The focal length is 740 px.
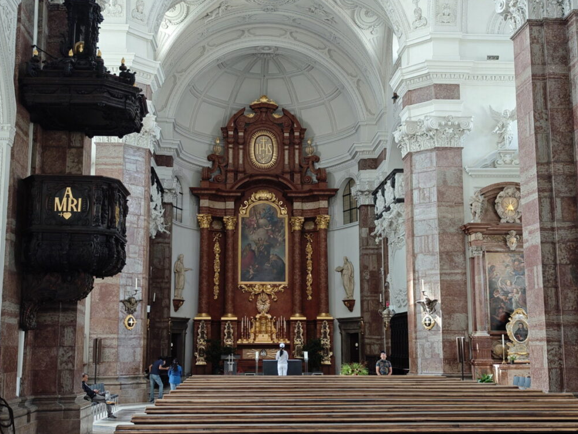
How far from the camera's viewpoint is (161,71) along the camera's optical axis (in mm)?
20935

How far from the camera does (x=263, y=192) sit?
102ft

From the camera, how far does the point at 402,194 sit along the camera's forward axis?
2318cm

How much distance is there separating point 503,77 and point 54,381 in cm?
1433

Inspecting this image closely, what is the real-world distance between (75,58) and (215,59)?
1844cm

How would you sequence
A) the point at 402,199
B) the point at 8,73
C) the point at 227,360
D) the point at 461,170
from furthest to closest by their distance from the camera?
the point at 227,360
the point at 402,199
the point at 461,170
the point at 8,73

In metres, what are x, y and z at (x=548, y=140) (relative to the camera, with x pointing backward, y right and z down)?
(-11.33, 3.96, -1.17)

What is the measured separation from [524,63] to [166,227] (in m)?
18.2

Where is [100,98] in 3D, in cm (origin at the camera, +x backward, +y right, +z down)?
(-982, -249, -157)

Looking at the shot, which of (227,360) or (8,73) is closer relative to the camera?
(8,73)

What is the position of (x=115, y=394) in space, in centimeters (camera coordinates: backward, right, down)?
(-1815, -424, 434)

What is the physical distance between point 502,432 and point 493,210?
12839 millimetres

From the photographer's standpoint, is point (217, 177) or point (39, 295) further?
point (217, 177)

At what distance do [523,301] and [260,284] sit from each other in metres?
13.7

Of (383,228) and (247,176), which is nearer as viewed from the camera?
(383,228)

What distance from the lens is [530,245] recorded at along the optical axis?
11.4 meters

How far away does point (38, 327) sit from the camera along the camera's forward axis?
10.5 metres

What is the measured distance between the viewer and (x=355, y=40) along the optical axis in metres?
26.3

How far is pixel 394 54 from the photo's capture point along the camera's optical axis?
24.8 m

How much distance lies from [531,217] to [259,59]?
68.5 feet

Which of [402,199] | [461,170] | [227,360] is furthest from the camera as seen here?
[227,360]

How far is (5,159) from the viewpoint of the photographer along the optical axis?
363 inches

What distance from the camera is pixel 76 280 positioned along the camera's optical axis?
32.9ft
